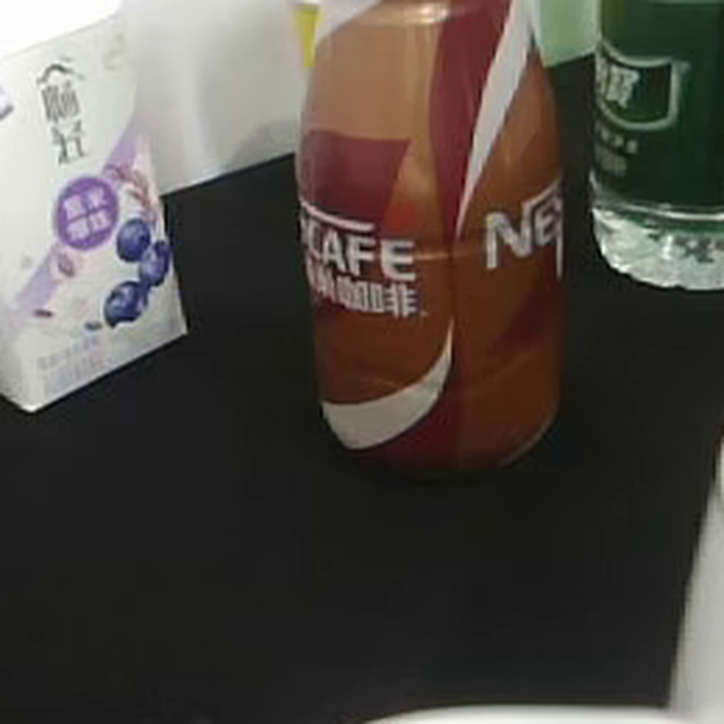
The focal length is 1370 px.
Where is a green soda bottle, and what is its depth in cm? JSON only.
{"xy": [719, 71], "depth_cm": 34.1}
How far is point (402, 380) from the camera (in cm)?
29.9
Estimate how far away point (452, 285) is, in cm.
28.6
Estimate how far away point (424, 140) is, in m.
0.273
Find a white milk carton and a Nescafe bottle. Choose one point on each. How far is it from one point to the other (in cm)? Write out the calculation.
White milk carton: pixel (34, 154), depth ≈ 33.7 cm
Nescafe bottle: pixel (427, 179), depth ≈ 27.6 cm
Difference across the image ≈ 9.0 cm
Depth difference = 33.7 − 27.6 = 6.1 cm
Straight-line distance = √(difference across the image² + depth difference²) = √(9.0² + 6.1²) = 10.9 cm
